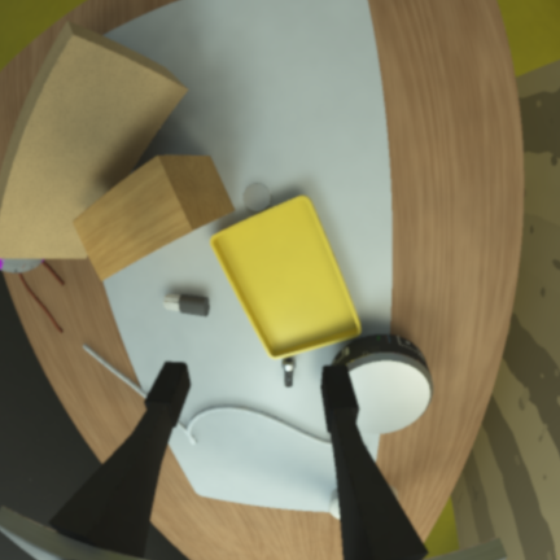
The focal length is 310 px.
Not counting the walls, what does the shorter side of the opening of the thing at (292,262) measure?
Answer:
73 mm
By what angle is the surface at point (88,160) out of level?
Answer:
64 deg
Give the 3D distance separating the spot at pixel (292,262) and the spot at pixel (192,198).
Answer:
88 mm
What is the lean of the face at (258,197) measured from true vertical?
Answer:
90 deg
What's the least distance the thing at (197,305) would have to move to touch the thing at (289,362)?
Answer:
71 mm
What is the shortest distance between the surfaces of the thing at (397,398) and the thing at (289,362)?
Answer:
28 mm
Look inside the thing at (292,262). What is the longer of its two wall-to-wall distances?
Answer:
105 mm
